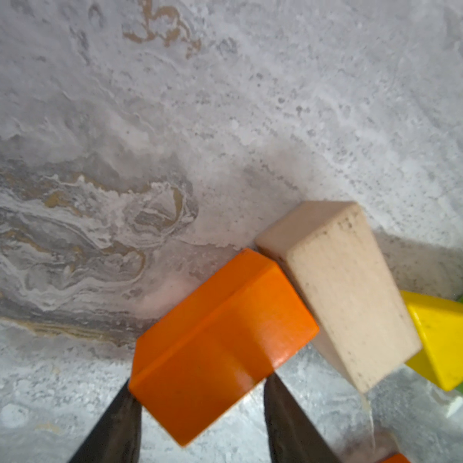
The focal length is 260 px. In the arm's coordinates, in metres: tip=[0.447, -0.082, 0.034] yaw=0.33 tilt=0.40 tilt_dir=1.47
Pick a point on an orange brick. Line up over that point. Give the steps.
Orange brick: at (223, 340)
Spot straight below the gripper: (202, 383)
Error right in the image ≈ 0.003 m
Error up in the image ≈ 0.024 m
Image right, in the arm's axes = (cos(yaw), sin(yaw)) = (cos(0.33), sin(0.33)) = (0.946, 0.324)
Image up, in the arm's axes = (-sin(yaw), cos(yaw)) = (-0.324, 0.946)
Move = error right × image right + error up × image up = 0.003 × (0.946, 0.324) + 0.024 × (-0.324, 0.946) = (-0.005, 0.024) m
New position = tip + move = (0.447, -0.082) + (-0.005, 0.024) = (0.442, -0.058) m
Length of the move = √((-0.005)² + 0.024²) = 0.025 m
Lined up before the move (within 0.02 m)? 0.025 ≥ 0.02, so no
